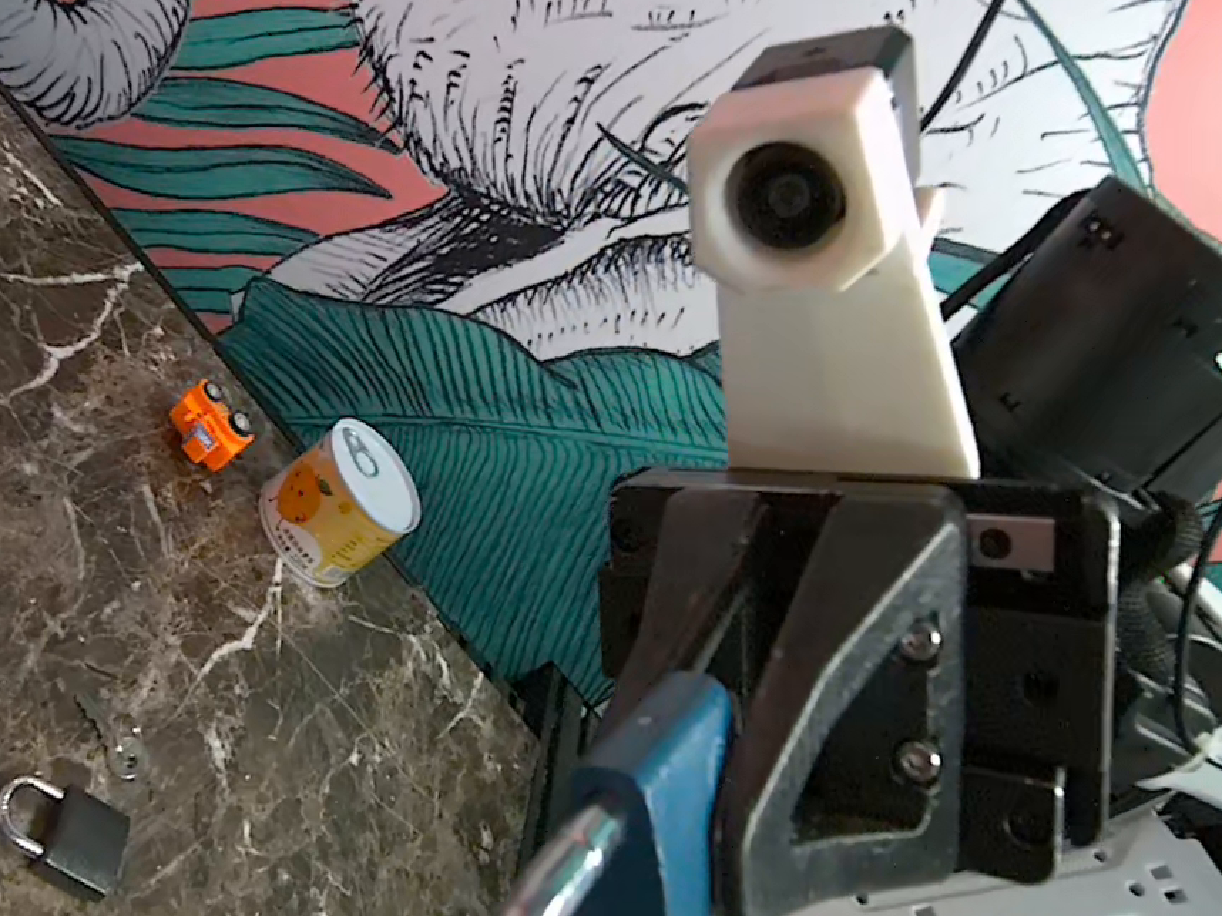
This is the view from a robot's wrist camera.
Query: If this photo were rotated a quarter turn clockwise, which part would the orange toy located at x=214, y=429 end up in, top or bottom?
Result: Top.
Query: Splitting the photo down the middle, which half would be safe to throw away if the orange toy is needed, right or left?
Result: Right.
